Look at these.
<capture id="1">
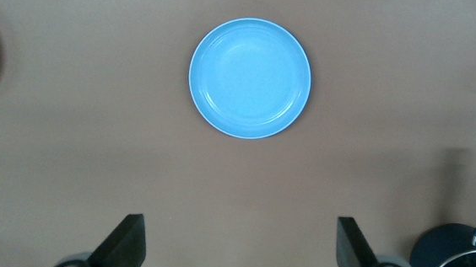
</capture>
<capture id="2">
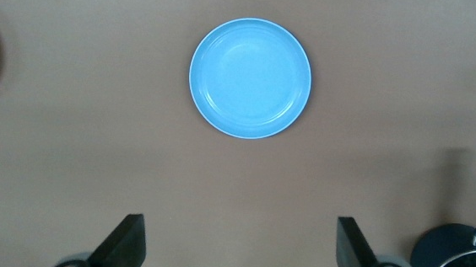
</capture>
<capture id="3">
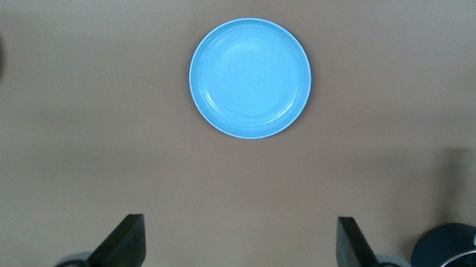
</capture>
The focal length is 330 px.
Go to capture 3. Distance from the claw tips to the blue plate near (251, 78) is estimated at 40 cm.
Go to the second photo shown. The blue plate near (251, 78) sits 40 cm from the gripper's fingertips.
